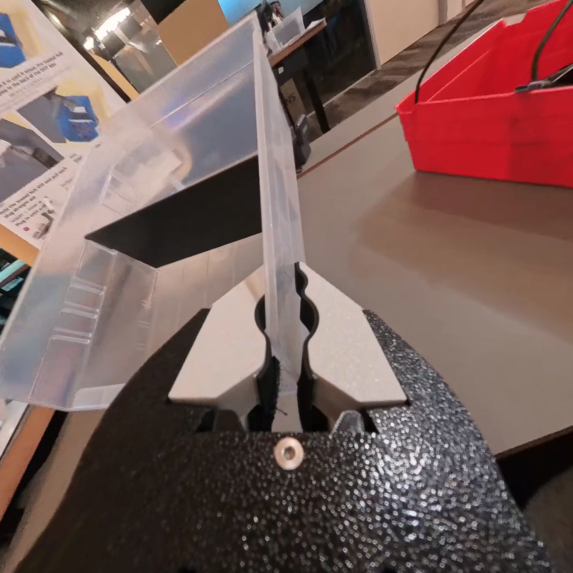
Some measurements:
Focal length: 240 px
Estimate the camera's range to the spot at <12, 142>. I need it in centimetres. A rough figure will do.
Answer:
~36 centimetres.
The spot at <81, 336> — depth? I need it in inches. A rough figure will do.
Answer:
~8 inches.
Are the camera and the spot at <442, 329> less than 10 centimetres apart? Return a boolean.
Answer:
False
